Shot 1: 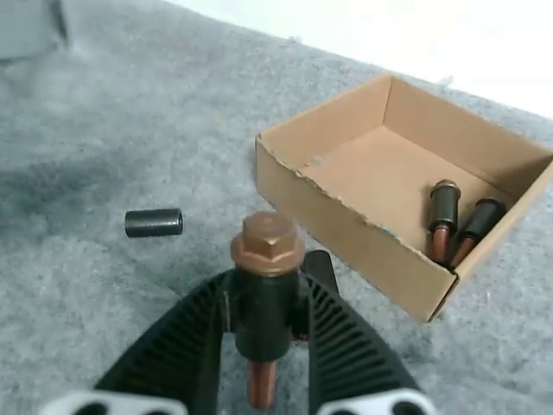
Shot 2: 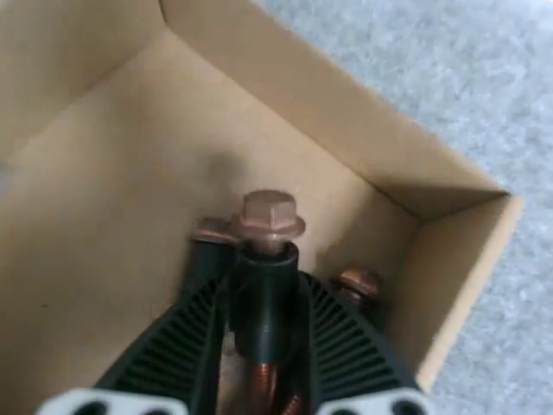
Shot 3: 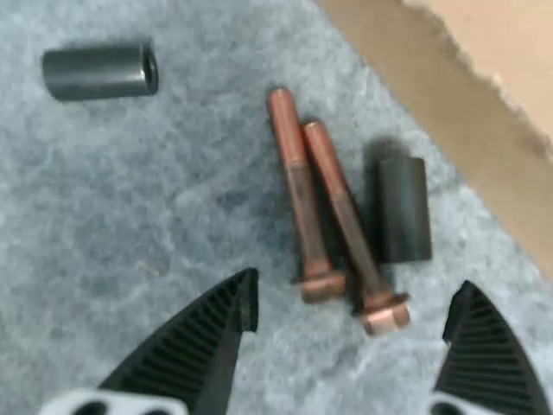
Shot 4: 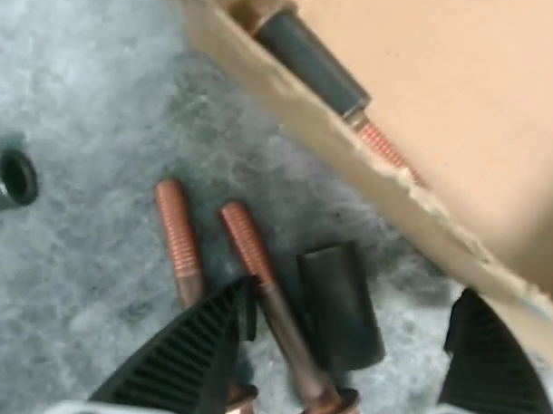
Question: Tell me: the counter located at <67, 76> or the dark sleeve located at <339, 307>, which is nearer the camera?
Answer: dark sleeve

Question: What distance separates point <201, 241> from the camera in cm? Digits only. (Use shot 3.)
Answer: 14.5

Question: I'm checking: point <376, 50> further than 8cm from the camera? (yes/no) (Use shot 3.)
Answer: Yes

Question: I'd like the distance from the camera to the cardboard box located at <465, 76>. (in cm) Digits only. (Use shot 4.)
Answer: 13.4

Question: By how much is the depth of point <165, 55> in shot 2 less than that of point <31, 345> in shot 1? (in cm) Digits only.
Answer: 4.3

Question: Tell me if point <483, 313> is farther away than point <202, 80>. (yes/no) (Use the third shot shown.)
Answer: No

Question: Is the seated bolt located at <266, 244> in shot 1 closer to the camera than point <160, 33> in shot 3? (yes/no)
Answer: Yes

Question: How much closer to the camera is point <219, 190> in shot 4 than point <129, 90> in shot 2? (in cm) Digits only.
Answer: 2.8

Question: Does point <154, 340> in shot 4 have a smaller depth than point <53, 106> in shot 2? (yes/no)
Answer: Yes

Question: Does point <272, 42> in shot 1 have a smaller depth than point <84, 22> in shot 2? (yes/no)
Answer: No

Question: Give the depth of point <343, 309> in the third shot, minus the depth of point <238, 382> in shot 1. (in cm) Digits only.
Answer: -6.4

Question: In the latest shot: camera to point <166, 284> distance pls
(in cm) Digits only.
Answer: 13.1

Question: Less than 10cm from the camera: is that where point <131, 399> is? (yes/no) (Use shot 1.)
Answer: Yes

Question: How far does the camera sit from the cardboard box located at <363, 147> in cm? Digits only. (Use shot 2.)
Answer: 15.0

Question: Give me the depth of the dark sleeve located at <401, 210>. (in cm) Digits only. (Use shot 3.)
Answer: 14.1

